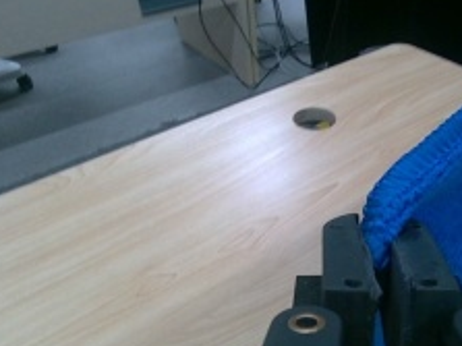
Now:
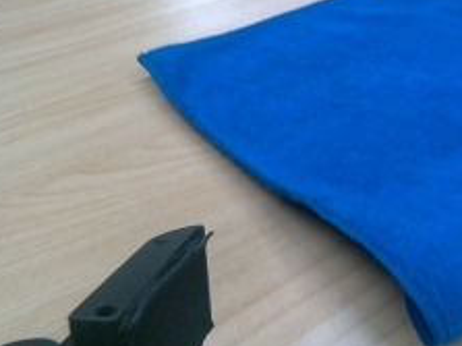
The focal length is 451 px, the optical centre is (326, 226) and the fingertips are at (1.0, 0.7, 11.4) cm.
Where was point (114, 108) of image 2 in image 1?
[115, 326]
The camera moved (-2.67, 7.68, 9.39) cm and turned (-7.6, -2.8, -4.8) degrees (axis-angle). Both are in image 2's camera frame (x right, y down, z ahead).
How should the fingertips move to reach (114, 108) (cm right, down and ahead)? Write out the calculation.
Same point in image 1: (115, 326)
Lens distortion: small
Corrected for the turn = (115, 326) rotated by (7.6, 2.8, 4.8) degrees = (140, 247)
Parallax in y = 247 - 108 = 139 px
Pixels from centre = 247 - 226 = 21 px
Depth = (focal length · move down - pixels from centre · move ahead) / parallax = (451 · 7.68 - 21 · 9.39) / 139 = (3463.68 - 197.19) / 139 = 3266.49 / 139 = 23.5 cm
Right of the camera = (x - centre x) · depth / focal length = (114 - 326) · 23.5 / 451 = -11.0 cm
Down from the camera = (y - centre y) · depth / focal length = (108 - 226) · 23.5 / 451 = -6.1 cm
Offset = (right, down, depth) - fingertips = (-11.0, -6.1, 23.5) - (1.0, 0.7, 11.4) = (-12.0, -6.8, 12.1) cm
Between the fingers? no
